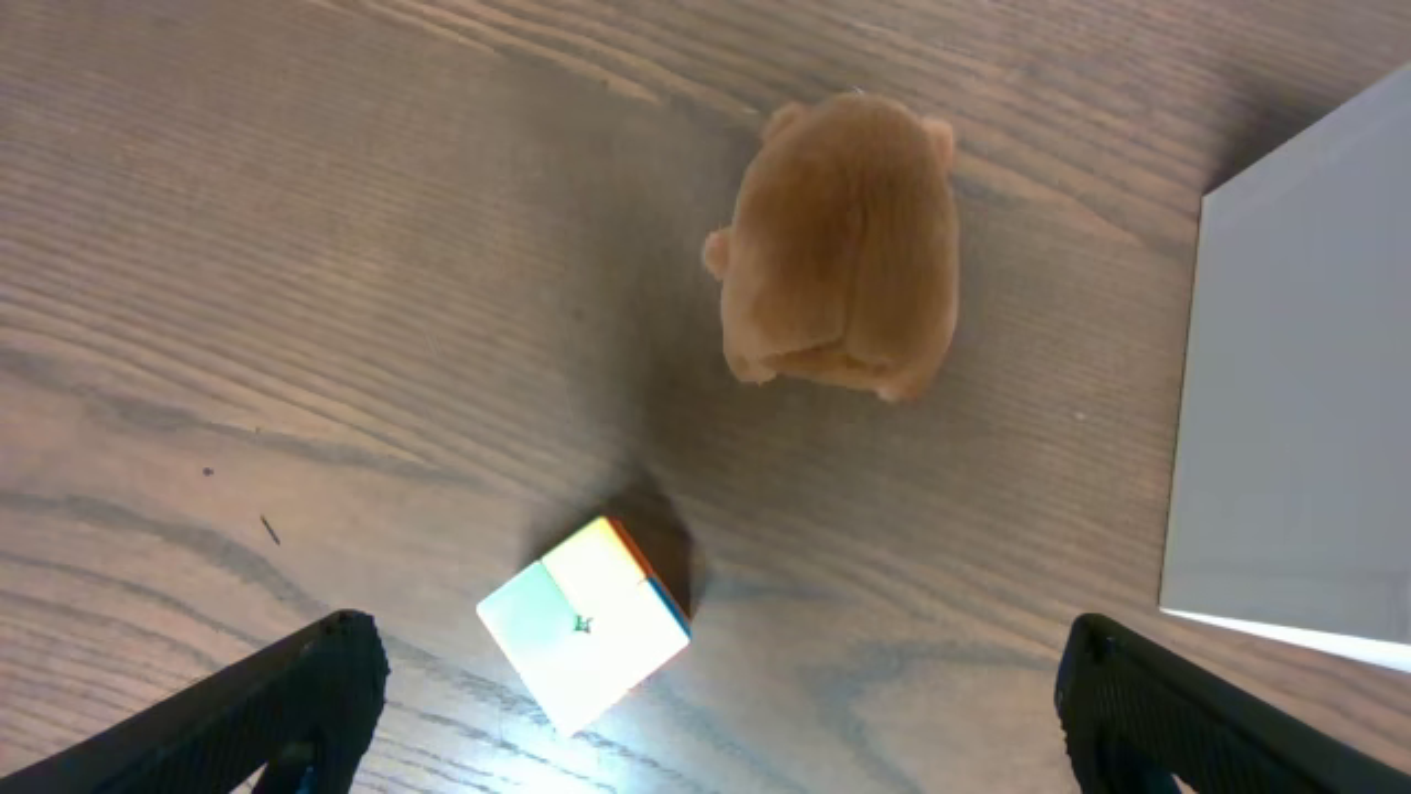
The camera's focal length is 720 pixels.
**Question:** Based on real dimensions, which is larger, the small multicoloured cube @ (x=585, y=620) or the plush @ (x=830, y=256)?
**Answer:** The plush.

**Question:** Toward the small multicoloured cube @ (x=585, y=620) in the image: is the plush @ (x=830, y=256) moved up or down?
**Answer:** Down.

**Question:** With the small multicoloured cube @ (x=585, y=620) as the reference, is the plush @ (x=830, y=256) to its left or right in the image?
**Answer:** Right.

